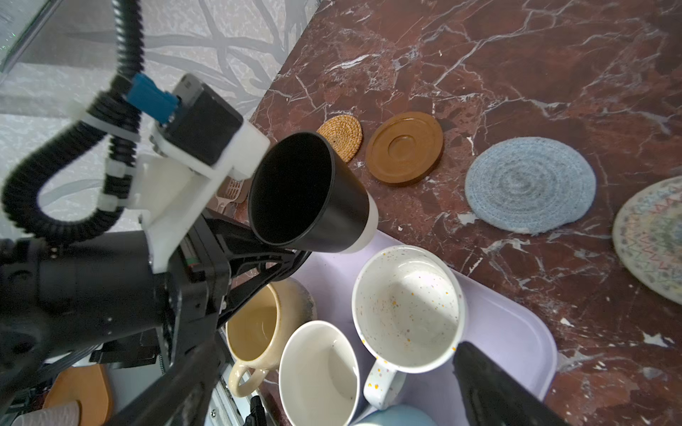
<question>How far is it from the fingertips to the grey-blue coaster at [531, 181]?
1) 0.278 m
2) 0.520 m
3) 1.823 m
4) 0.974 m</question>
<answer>1) 0.278 m</answer>
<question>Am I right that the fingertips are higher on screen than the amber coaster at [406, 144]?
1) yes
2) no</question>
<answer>2) no</answer>
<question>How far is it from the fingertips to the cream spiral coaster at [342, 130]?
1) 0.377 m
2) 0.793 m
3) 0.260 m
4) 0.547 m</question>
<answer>1) 0.377 m</answer>
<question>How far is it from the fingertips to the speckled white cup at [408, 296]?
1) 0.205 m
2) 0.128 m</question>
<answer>1) 0.205 m</answer>
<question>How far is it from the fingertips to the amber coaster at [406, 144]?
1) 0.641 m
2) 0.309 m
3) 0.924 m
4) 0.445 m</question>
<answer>2) 0.309 m</answer>
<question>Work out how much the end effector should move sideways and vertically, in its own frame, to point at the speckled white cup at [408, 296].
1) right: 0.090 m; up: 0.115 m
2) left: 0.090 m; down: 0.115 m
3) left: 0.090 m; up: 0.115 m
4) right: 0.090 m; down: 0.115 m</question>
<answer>4) right: 0.090 m; down: 0.115 m</answer>
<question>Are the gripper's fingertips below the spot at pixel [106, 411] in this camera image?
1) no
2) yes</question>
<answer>1) no</answer>
